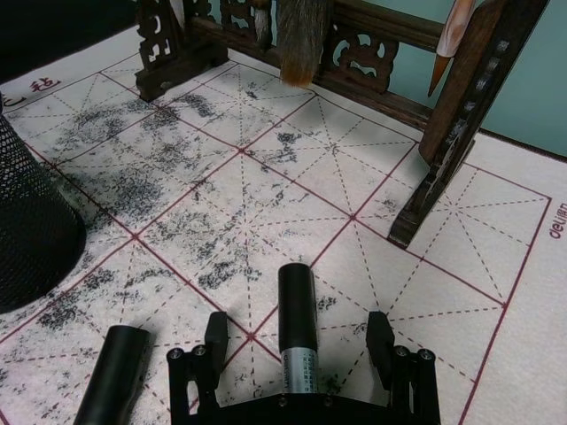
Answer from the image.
- the point at column 530, row 304 depth estimate: 19.1 cm
- spatial distance the point at column 534, row 158 to the point at column 530, row 304: 13.0 cm
- the point at column 76, row 289 depth estimate: 20.0 cm
- shallower of the point at column 338, row 24 and the point at column 534, row 158: the point at column 338, row 24
